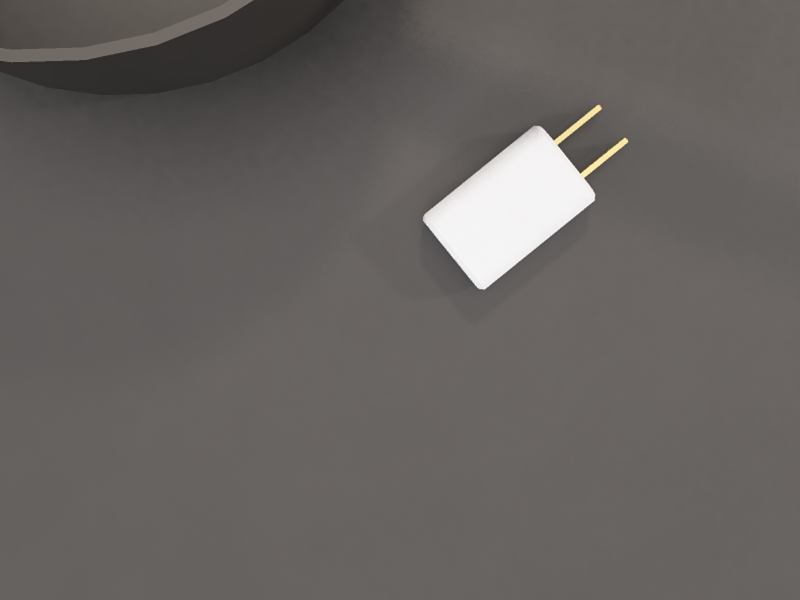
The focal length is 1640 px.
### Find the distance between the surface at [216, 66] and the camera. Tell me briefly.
0.470 m.

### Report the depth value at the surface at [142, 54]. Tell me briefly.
Roughly 0.399 m.

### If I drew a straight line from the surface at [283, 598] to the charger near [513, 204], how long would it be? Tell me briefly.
About 0.141 m.

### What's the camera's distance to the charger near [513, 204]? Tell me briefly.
Its depth is about 0.485 m.

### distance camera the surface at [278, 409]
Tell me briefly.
That's 0.505 m.

